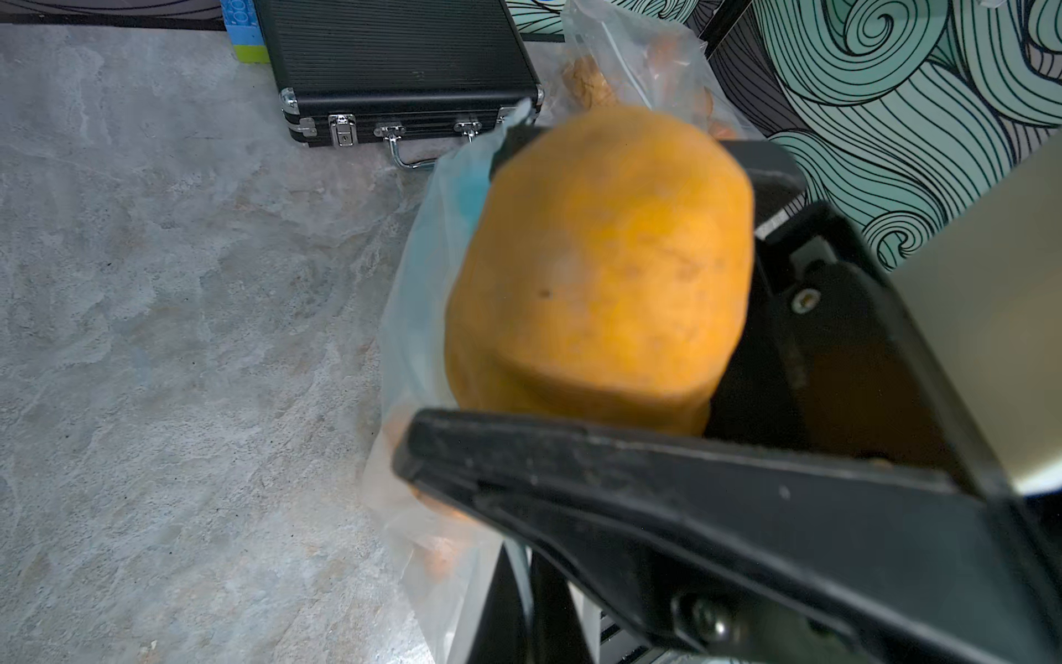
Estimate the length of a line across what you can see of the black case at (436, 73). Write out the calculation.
Physical size ≈ 29.1 cm
Endpoints: (274, 73), (535, 73)
Size in pixels = 535 - 274 = 261 px
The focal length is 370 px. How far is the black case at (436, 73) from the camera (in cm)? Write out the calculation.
Depth = focal length · physical size / size in pixels = 370 · 29.1 / 261 = 41.3 cm
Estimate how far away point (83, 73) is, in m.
0.369
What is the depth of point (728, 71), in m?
0.713
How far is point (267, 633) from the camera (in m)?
0.297
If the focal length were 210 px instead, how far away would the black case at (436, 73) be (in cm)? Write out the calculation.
Depth = focal length · physical size / size in pixels = 210 · 29.1 / 261 = 23.4 cm
